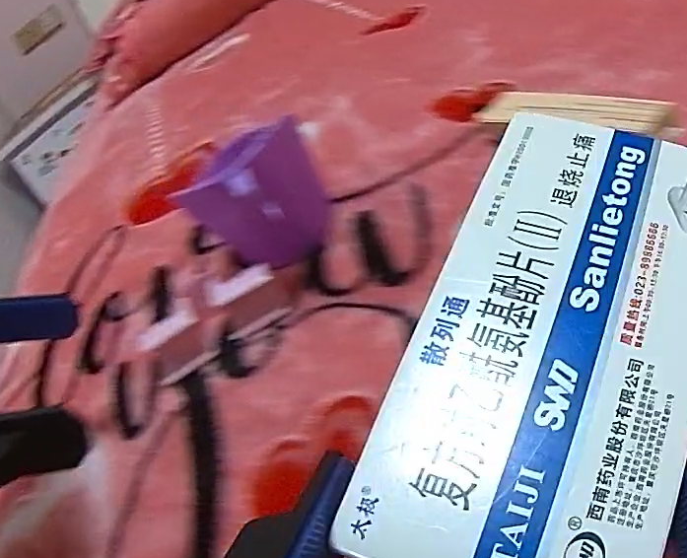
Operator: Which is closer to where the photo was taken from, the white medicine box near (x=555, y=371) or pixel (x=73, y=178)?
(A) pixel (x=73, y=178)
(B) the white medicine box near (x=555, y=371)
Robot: (B)
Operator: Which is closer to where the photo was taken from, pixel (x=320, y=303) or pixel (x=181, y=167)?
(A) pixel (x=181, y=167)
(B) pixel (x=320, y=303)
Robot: (B)
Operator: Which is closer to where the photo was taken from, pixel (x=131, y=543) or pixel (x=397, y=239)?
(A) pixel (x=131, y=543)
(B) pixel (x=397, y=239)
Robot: (A)
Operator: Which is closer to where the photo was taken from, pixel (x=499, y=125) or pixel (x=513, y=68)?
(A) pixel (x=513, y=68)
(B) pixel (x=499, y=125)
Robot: (B)
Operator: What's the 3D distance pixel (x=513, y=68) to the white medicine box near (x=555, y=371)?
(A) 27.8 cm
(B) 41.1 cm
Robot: (A)
